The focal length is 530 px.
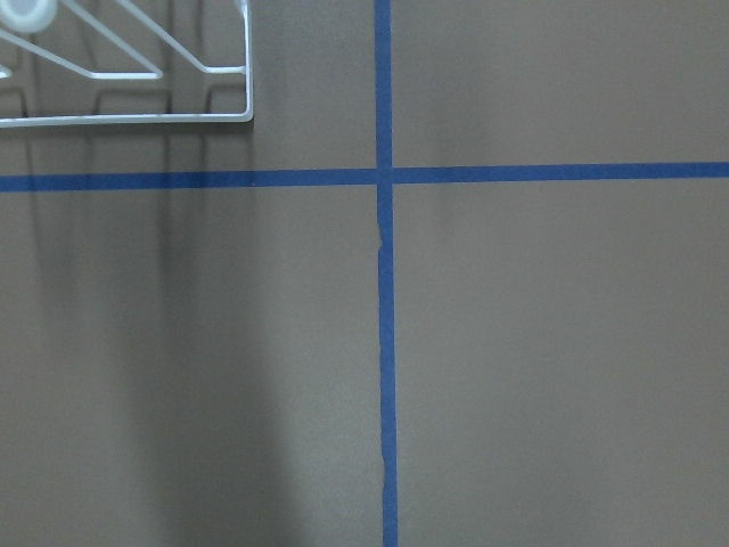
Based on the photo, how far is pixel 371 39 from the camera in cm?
32.3

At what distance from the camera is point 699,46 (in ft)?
1.095

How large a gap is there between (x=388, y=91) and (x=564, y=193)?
0.423 ft

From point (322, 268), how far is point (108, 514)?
8.34 inches

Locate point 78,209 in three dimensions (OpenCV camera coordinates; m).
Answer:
(-0.177, -0.039, 0.323)

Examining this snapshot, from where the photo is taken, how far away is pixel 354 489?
13.67 inches

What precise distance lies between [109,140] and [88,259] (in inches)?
2.92

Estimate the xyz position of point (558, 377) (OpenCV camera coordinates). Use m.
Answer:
(0.127, 0.070, 0.347)

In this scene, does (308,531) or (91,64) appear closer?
(91,64)

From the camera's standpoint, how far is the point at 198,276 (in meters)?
0.330

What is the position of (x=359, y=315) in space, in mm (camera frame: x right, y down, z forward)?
(-4, 28, 338)

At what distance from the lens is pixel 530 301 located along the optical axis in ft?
1.123

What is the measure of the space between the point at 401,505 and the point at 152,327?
0.199 metres

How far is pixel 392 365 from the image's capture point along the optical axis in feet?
1.120

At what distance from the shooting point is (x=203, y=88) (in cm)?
32.0

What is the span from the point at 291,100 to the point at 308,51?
0.031 metres

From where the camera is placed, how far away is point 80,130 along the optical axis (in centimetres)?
31.9

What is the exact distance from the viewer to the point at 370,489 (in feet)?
1.141

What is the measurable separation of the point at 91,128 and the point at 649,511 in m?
0.441
